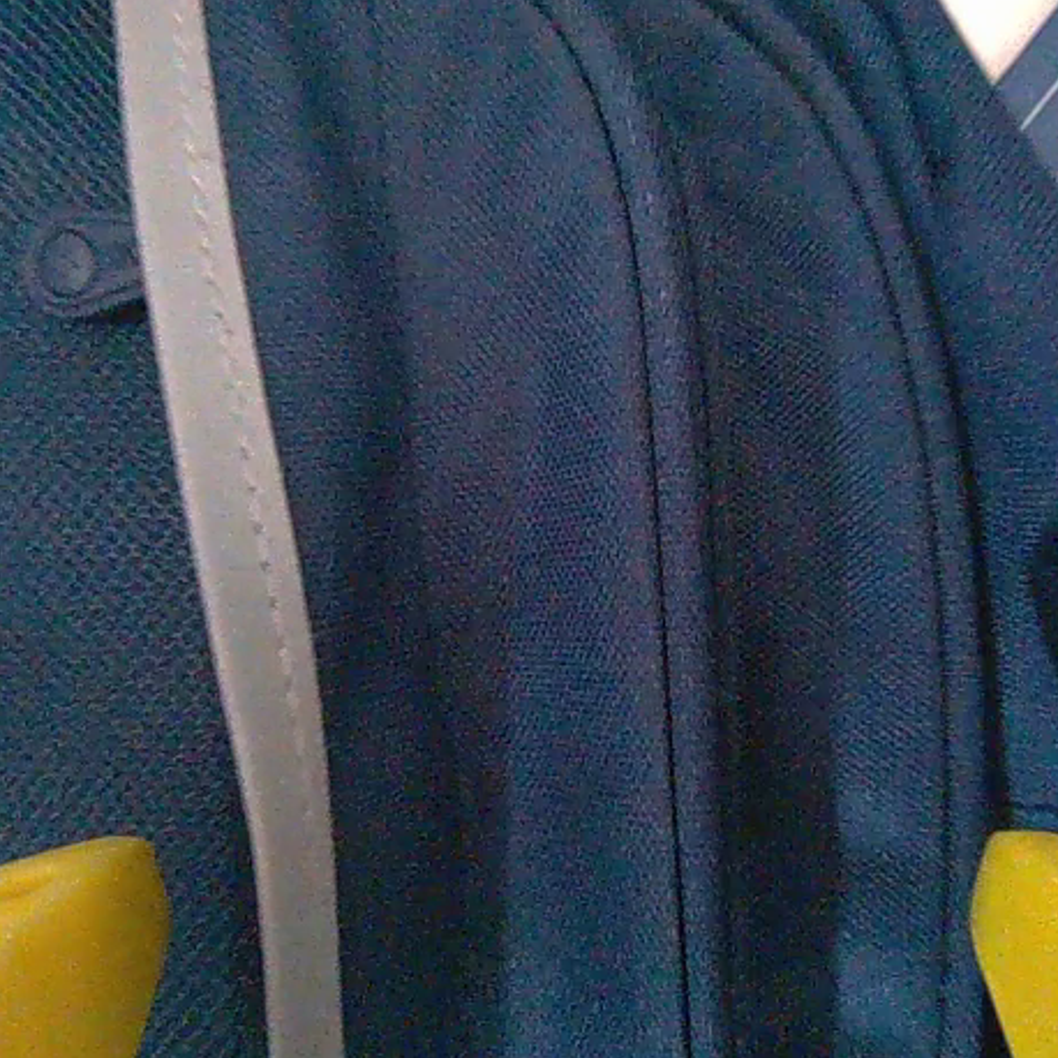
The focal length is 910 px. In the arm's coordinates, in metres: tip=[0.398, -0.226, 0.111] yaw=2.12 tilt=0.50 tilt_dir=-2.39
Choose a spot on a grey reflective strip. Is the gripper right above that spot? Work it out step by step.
Grey reflective strip: at (246, 557)
Where the gripper would land: (573, 866)
Gap right in the picture ≈ -0.032 m
Gap up in the picture ≈ 0.034 m
Picture right, in the arm's axes = (cos(yaw), sin(yaw)) = (cos(2.12), sin(2.12)) = (-0.522, 0.853)
Picture up, in the arm's axes = (-sin(yaw), cos(yaw)) = (-0.853, -0.522)
Move = gap right × picture right + gap up × picture up = -0.032 × (-0.522, 0.853) + 0.034 × (-0.853, -0.522) = (-0.012, -0.045) m
New position = tip + move = (0.398, -0.226) + (-0.012, -0.045) = (0.386, -0.271) m
Length of the move = √((-0.012)² + (-0.045)²) = 0.047 m
Lined up (within 0.02 m)? 0.047 ≥ 0.02, so no
